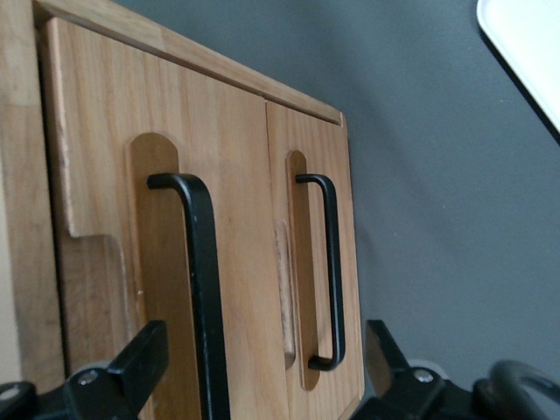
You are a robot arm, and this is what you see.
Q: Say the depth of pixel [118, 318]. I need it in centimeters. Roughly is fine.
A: 15
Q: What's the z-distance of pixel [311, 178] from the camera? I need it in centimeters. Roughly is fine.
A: 27
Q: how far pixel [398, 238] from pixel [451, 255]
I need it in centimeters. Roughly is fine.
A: 6
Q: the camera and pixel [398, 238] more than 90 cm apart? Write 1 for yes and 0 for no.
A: 0
